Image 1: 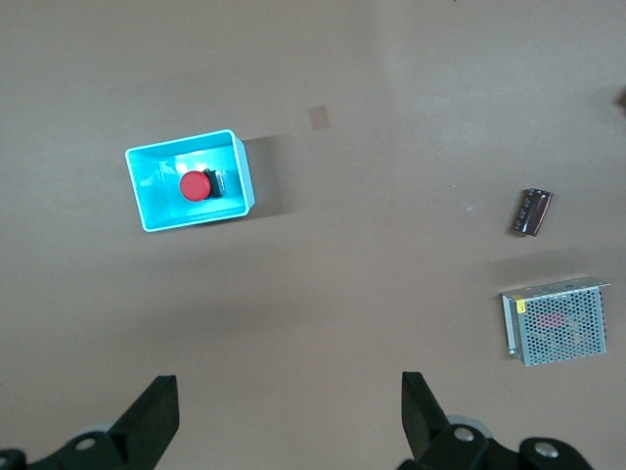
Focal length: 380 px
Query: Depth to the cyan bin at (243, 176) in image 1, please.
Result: 478 millimetres
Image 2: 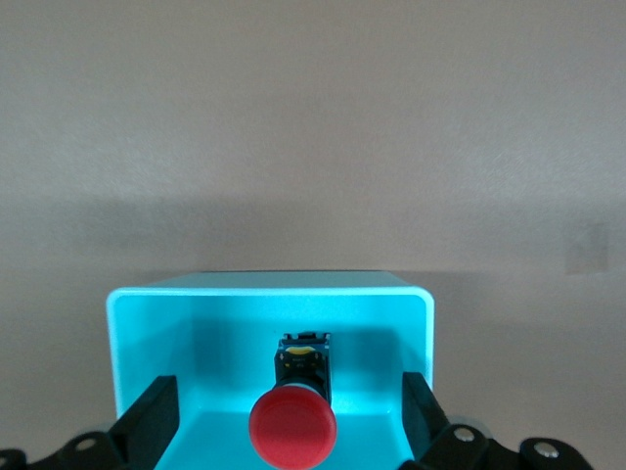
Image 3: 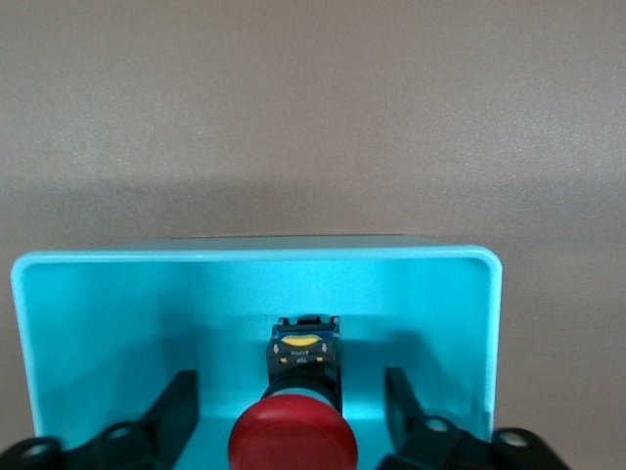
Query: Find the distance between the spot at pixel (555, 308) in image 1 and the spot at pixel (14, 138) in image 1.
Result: 808 millimetres
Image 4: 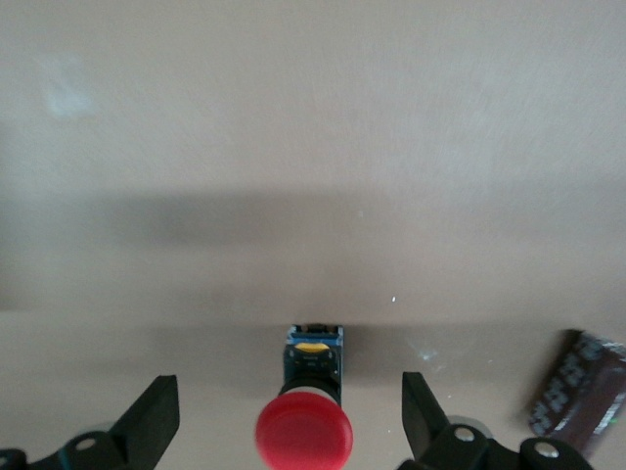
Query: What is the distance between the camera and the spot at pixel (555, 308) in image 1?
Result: 510 millimetres
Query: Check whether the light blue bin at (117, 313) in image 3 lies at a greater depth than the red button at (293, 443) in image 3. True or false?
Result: True
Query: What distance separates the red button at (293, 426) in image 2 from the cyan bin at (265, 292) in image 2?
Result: 58 millimetres
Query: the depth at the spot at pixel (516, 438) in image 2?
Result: 236 millimetres
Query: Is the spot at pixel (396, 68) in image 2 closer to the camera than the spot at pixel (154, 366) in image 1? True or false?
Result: True
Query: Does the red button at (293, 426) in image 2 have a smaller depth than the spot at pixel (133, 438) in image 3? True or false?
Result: False
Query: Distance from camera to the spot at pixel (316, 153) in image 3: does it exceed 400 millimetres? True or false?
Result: False
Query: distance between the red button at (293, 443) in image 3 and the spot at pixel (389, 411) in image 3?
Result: 50 millimetres
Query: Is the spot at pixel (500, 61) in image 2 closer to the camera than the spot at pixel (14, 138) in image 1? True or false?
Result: True
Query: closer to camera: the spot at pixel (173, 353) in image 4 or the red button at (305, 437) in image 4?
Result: The red button at (305, 437) in image 4
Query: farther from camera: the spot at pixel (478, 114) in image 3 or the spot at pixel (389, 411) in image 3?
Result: The spot at pixel (478, 114) in image 3
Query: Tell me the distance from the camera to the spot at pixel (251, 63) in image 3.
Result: 167 millimetres
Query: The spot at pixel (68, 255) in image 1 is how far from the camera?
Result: 580 millimetres
